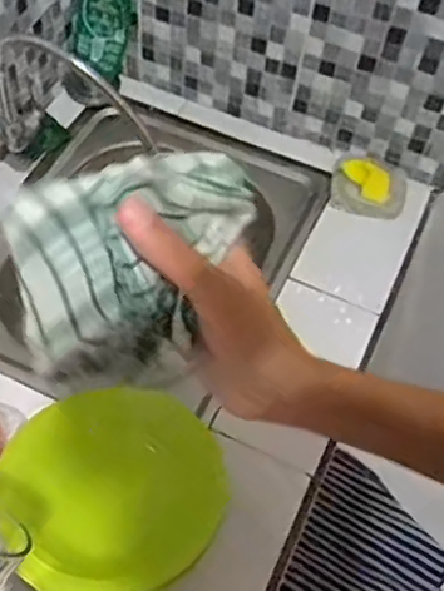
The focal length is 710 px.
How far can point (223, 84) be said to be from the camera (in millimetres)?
1070

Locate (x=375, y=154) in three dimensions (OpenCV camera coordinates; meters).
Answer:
(0.219, -0.201, 1.060)

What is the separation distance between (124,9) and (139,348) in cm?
82.5

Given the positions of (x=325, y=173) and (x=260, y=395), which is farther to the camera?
(x=325, y=173)

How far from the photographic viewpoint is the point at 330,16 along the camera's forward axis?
92.7cm

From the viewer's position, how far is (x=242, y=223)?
34.8cm

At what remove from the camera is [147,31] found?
1.059 m

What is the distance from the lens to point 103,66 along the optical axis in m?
1.097

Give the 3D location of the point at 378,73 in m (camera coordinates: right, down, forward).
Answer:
(0.199, -0.285, 0.958)

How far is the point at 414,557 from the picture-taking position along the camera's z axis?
2.774 ft

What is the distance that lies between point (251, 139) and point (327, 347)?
13.91 inches

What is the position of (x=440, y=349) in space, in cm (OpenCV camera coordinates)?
(37.8, 9.7, 126.1)

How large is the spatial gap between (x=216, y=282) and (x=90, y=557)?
0.450 metres

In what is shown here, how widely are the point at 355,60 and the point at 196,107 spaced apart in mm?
270

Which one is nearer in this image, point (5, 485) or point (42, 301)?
point (42, 301)

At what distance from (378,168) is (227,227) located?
714 mm

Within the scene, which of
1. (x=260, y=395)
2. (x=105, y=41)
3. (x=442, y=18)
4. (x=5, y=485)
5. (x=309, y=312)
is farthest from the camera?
(x=105, y=41)

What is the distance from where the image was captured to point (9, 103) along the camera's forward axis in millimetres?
855

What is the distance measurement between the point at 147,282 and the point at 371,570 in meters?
0.646

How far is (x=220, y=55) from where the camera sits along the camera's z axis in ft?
3.406

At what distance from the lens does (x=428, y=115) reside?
975 millimetres

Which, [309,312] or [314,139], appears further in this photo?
[314,139]

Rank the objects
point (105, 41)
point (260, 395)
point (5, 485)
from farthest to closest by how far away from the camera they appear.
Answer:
point (105, 41) → point (5, 485) → point (260, 395)
